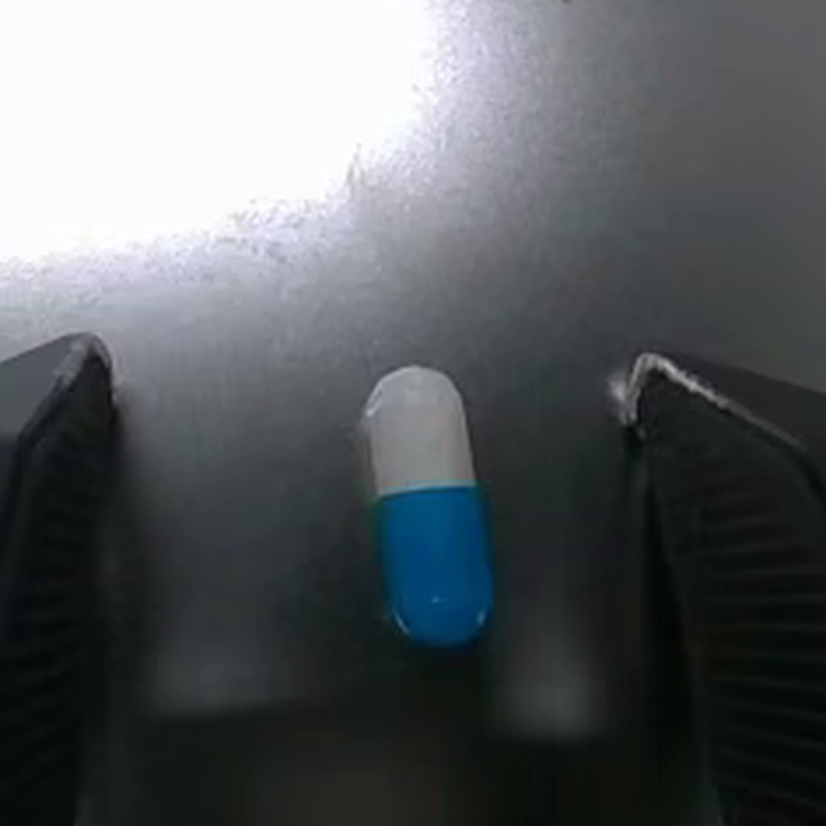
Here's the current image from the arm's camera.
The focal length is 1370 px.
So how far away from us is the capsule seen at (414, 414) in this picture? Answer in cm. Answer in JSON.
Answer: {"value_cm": 11}
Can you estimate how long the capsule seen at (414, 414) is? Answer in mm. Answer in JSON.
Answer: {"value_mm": 22}
